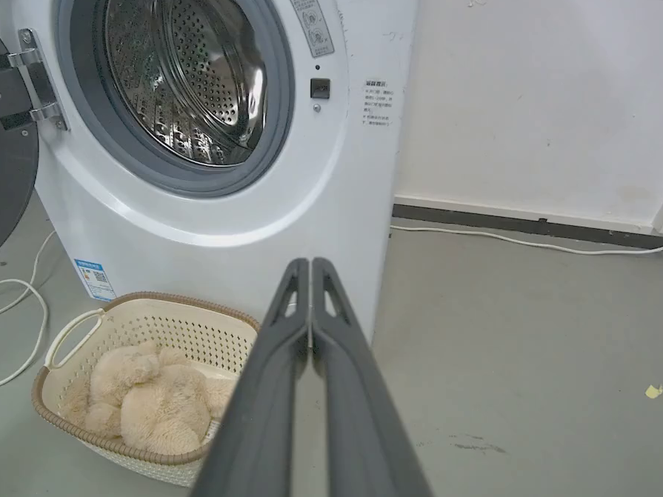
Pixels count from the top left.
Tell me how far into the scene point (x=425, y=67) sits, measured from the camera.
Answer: 85.8 cm.
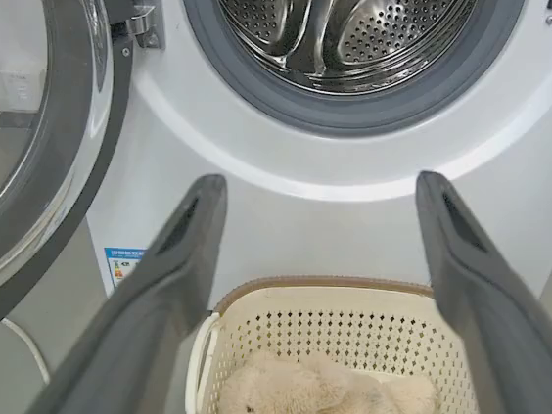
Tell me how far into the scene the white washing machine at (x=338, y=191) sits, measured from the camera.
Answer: 57.8 cm.
